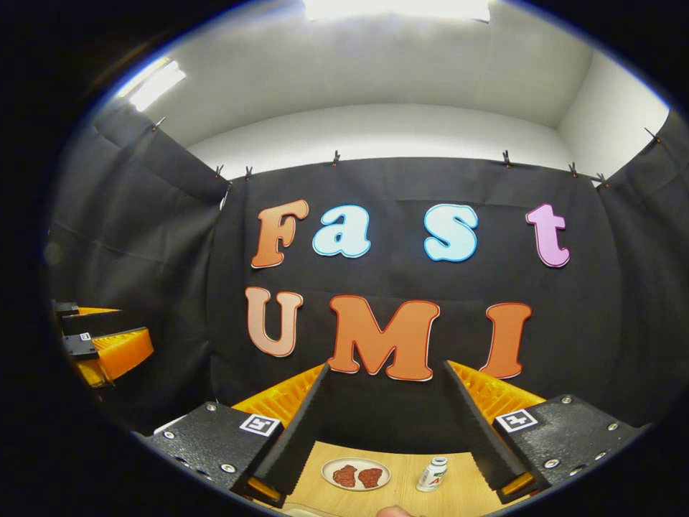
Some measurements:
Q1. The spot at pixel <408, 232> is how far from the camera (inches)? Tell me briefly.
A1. Its depth is about 29.9 inches.

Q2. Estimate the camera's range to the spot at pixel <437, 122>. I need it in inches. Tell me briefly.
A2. Approximately 56.4 inches.

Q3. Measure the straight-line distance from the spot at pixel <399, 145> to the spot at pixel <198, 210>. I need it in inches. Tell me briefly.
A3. About 54.3 inches apart.

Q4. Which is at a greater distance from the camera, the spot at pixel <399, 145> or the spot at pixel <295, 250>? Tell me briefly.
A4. I'd go with the spot at pixel <399, 145>.

